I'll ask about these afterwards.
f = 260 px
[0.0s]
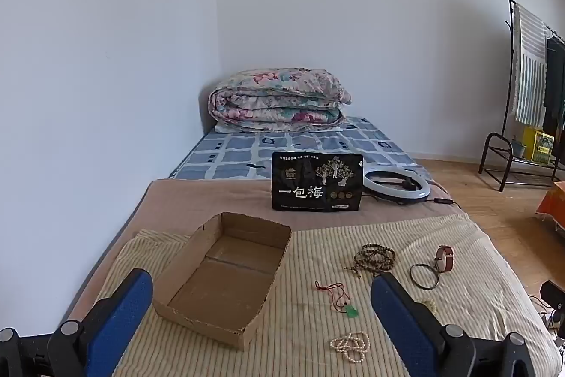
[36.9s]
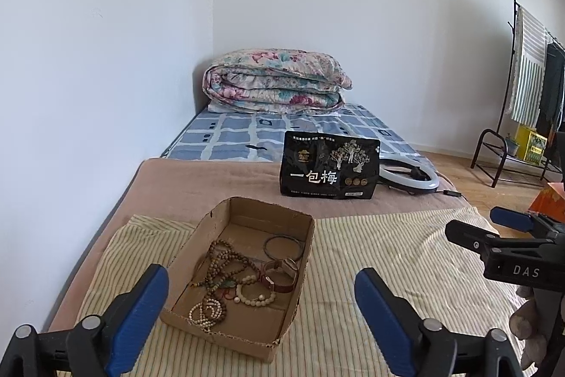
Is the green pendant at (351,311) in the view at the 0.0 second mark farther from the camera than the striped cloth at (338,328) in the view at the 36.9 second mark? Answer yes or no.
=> yes
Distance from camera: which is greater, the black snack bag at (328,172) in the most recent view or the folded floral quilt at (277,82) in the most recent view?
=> the folded floral quilt
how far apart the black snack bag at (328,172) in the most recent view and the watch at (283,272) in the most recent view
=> 281 mm
